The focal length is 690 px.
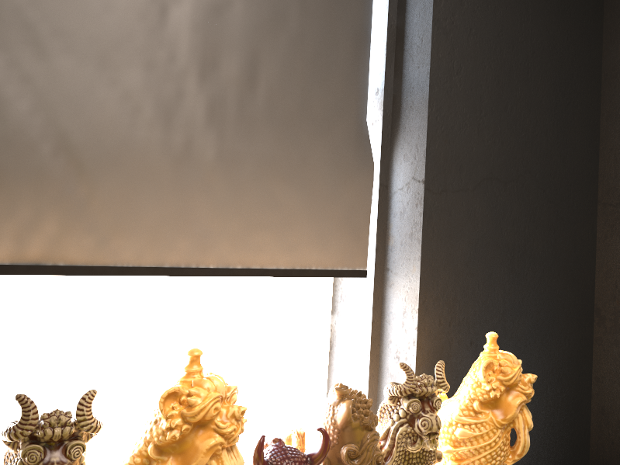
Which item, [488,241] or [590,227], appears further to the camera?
[590,227]

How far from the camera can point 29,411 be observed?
1.48 m

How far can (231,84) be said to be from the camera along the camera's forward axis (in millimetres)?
2407

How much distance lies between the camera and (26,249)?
206 cm

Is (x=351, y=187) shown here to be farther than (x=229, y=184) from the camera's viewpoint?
Yes

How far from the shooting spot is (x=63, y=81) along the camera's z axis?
208 cm

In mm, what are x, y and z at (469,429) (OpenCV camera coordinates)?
(502, 616, 2214)

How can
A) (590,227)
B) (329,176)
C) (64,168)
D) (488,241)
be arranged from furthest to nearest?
(590,227), (488,241), (329,176), (64,168)

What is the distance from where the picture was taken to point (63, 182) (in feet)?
6.87

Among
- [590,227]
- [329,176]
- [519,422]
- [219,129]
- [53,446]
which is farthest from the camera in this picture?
[590,227]

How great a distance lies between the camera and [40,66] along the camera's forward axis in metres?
2.04

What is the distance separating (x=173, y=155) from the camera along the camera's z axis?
2.29 meters

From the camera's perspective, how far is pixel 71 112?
2097mm

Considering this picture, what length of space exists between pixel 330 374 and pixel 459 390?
0.82 m

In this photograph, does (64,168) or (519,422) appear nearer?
(64,168)

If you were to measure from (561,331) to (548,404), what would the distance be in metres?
0.33

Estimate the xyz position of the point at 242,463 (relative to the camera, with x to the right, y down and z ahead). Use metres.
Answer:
(-0.16, 0.56, 1.72)

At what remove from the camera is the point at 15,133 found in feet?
6.57

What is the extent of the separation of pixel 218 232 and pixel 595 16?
6.97 ft

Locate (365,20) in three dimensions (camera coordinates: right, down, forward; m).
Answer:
(0.23, -0.86, 2.74)

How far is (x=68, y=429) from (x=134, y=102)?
110 cm

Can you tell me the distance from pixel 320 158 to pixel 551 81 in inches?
46.9

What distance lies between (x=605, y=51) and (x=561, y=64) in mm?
326
